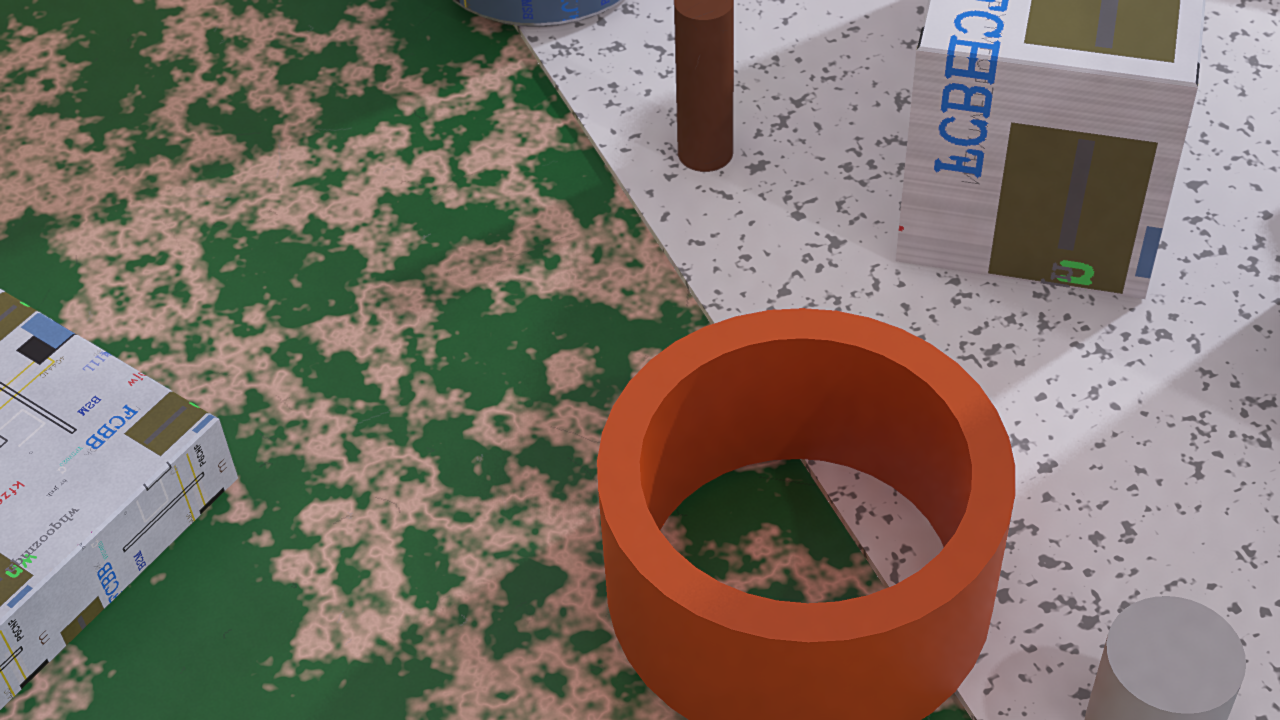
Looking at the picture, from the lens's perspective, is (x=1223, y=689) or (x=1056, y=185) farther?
(x=1056, y=185)

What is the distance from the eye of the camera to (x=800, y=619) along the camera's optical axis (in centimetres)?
41.2

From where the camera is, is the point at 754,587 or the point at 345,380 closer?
the point at 754,587

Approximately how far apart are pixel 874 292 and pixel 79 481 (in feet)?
0.720

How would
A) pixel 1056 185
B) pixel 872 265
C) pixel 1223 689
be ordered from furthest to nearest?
1. pixel 872 265
2. pixel 1056 185
3. pixel 1223 689

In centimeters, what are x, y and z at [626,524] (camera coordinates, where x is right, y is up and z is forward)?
(-0.3, -3.7, 43.0)

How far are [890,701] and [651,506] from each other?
0.077m

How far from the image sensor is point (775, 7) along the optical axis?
619 millimetres

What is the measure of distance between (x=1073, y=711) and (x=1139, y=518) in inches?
2.37

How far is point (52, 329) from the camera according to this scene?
507 mm

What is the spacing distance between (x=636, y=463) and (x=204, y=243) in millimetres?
185

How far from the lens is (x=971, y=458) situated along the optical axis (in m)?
0.439

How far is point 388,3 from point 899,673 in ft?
1.021

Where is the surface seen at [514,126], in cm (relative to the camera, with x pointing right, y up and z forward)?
(-3.9, 7.2, 59.1)

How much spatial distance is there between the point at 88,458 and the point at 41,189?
134mm

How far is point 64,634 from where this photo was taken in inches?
18.53

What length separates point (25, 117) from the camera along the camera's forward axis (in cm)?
60.1

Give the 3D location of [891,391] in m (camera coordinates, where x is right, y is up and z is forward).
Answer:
(0.061, -0.008, 0.467)

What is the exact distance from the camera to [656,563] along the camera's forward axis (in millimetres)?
423

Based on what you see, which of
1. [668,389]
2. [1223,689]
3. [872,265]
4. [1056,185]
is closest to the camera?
[1223,689]

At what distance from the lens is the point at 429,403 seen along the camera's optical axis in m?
0.521

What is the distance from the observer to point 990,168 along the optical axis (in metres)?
0.509
